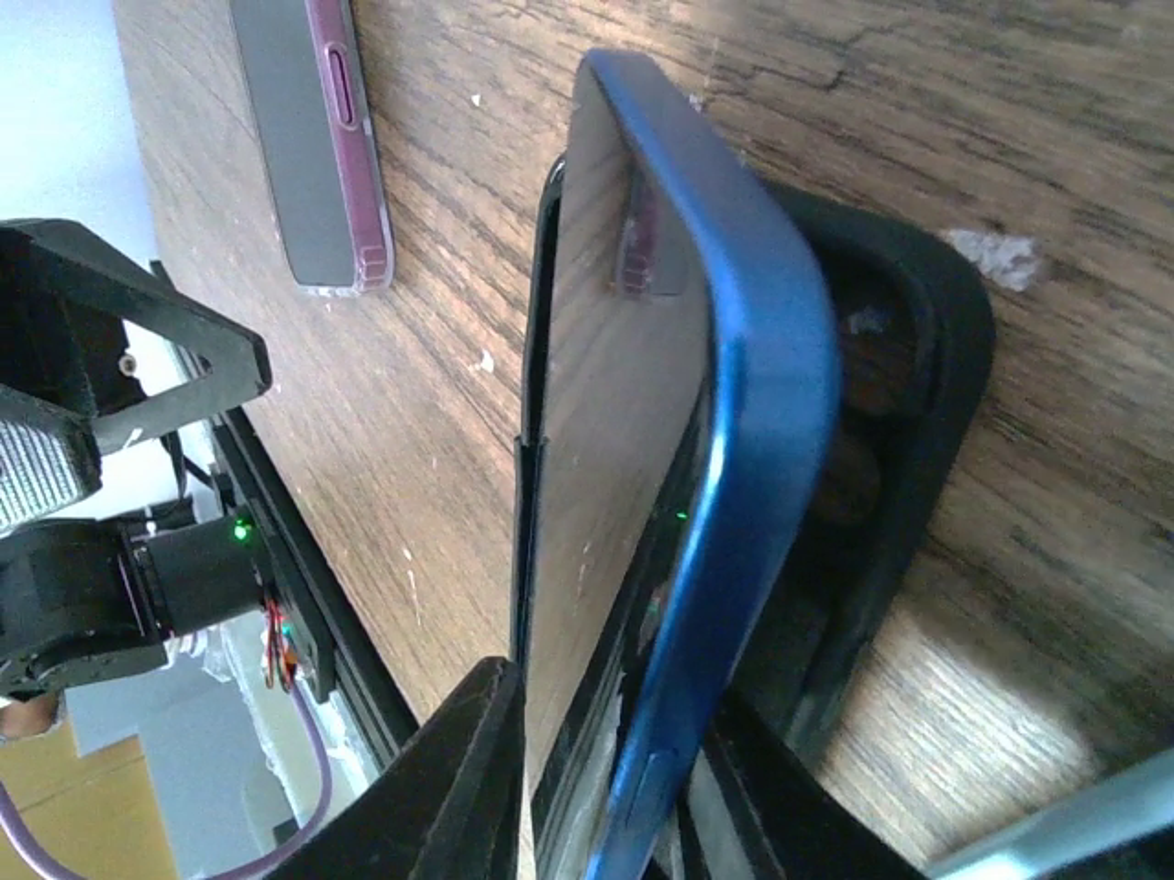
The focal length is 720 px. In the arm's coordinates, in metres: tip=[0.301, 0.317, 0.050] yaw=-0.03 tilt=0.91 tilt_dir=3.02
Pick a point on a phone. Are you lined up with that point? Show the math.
Phone: at (299, 50)
Going straight down, the gripper lands at: (771, 603)
Offset right in the image ≈ -0.153 m
Offset up in the image ≈ 0.095 m
Image right, in the arm's axes = (cos(yaw), sin(yaw)) = (cos(-0.03), sin(-0.03)) = (1.000, -0.030)
Image up, in the arm's axes = (-sin(yaw), cos(yaw)) = (0.030, 1.000)
Move = offset right × image right + offset up × image up = -0.153 × (1.000, -0.030) + 0.095 × (0.030, 1.000) = (-0.150, 0.100) m
Goal = tip + move = (0.301, 0.317) + (-0.150, 0.100) = (0.151, 0.417) m
Distance to move = √((-0.150)² + 0.100²) = 0.180 m
Lined up (within 0.02 m)? 0.180 ≥ 0.02, so no
